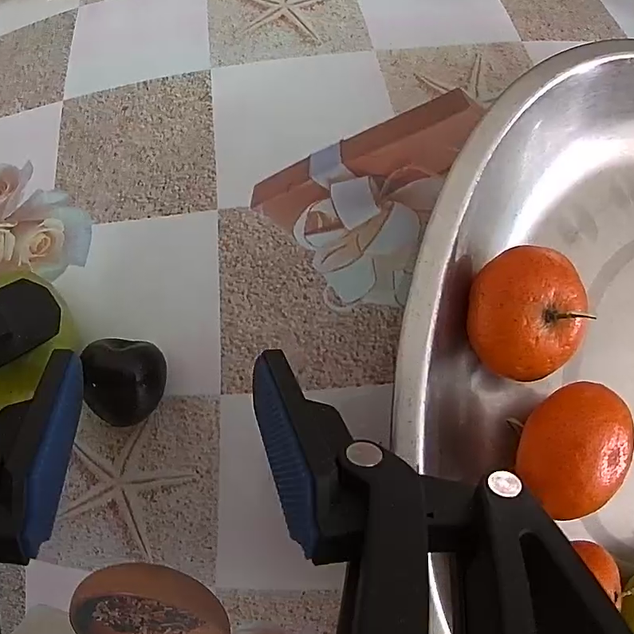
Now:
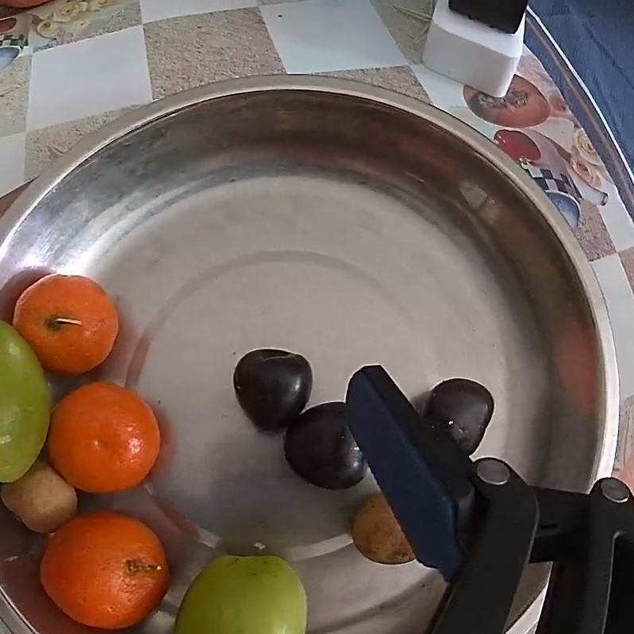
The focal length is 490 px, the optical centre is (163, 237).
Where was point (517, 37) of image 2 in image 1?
out of view
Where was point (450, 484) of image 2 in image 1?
on the gripper
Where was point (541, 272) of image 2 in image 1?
out of view
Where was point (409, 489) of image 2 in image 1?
on the gripper
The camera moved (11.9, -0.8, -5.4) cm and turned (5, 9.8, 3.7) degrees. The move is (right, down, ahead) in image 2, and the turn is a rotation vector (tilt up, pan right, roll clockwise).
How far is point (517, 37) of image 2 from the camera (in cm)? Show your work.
Match in image 1: out of view, so can't triangulate
Depth by eye ~ 17.8 cm
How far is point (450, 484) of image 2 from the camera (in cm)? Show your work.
Match in image 1: it moves with the camera, so can't triangulate
Depth by eye ~ 6.4 cm
